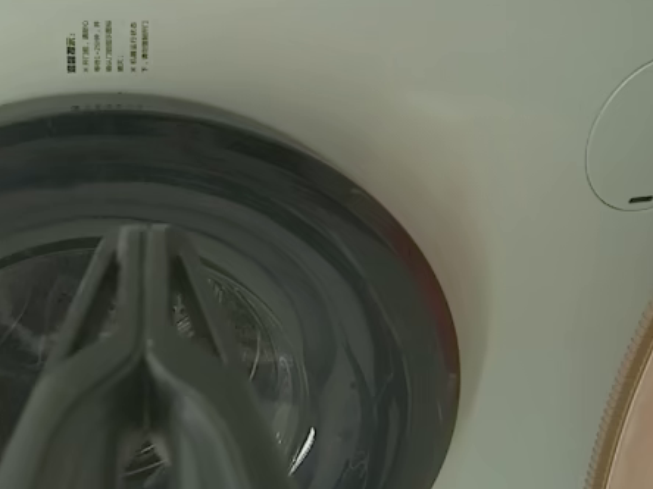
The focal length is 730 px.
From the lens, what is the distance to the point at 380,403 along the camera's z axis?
524 mm

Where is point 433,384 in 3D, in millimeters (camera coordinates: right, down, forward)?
(70, 95, 526)

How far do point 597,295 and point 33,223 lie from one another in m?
0.40

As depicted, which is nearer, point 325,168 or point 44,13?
point 44,13

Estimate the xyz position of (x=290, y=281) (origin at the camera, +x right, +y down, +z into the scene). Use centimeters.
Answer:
(-2.4, 2.3, 47.8)

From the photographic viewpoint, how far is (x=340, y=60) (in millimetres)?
440

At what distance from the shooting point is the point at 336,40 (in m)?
0.43

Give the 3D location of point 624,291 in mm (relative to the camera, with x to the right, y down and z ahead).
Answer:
(211, 33, 580)

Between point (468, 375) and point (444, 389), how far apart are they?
0.154 ft

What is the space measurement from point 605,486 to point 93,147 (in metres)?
0.40

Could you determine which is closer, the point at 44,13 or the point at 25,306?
the point at 44,13

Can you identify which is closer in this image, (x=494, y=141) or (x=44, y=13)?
(x=44, y=13)

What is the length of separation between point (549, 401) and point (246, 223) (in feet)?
0.99

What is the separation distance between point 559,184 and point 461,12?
0.14m

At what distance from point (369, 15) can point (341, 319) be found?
193mm

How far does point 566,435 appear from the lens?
0.63 metres

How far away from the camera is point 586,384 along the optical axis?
24.07 inches

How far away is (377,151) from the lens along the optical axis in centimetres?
47.2

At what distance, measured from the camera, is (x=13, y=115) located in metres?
0.38

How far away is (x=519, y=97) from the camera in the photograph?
48.7 cm

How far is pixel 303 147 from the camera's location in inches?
17.53
